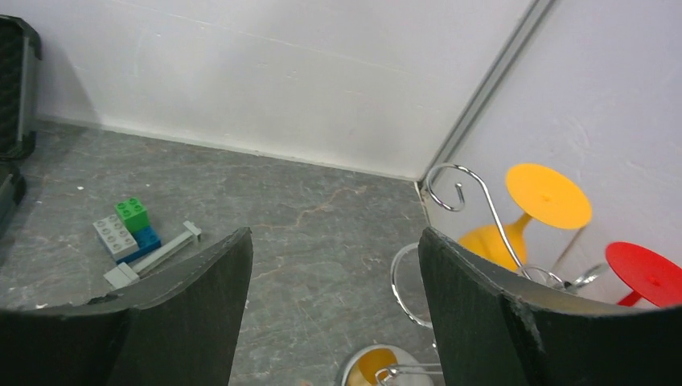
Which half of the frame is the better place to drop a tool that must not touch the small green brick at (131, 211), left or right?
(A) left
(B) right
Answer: (B) right
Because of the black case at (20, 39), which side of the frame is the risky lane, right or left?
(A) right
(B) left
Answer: (B) left
